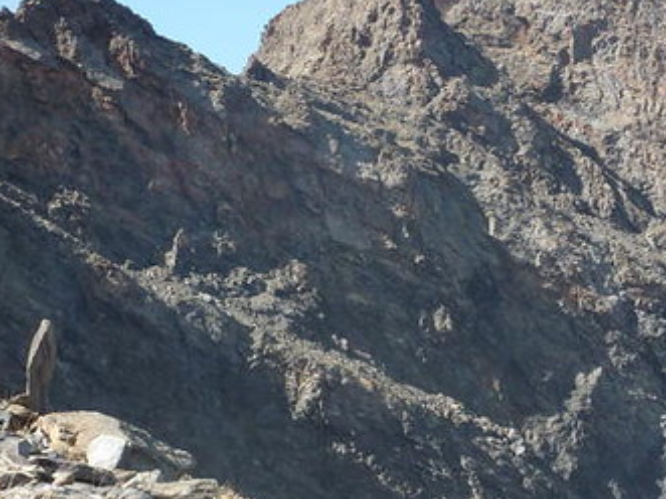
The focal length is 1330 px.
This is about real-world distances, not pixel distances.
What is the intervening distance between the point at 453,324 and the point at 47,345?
4060 centimetres

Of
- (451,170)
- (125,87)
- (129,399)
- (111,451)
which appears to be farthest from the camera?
(451,170)

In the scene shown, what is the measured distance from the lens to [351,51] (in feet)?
250

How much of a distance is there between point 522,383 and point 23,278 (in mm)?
24041

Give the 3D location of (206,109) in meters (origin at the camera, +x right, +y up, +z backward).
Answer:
(-5.32, 5.89, -57.13)

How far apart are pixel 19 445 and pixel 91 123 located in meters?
41.6

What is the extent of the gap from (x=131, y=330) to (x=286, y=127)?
1748 centimetres

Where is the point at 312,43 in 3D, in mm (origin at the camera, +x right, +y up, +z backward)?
(-1162, 12263, -80288)

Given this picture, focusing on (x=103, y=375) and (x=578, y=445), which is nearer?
(x=103, y=375)

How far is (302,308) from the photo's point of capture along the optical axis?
172 feet

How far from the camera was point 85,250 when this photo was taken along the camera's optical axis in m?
46.7

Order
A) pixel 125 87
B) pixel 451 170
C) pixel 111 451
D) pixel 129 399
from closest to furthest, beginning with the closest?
pixel 111 451 < pixel 129 399 < pixel 125 87 < pixel 451 170

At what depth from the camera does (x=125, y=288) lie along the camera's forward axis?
46208 mm

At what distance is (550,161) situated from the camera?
72.5 metres

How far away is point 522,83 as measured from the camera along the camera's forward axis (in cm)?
7865

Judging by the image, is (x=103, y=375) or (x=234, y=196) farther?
(x=234, y=196)

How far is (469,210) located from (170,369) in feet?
76.3

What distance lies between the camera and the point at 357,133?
2470 inches

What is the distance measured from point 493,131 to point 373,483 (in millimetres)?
30246

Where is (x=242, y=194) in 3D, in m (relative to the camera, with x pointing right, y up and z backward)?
(-3.75, 2.29, -56.12)

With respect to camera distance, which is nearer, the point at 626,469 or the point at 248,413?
the point at 248,413

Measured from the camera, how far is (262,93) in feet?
204

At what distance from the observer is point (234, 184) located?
2207 inches
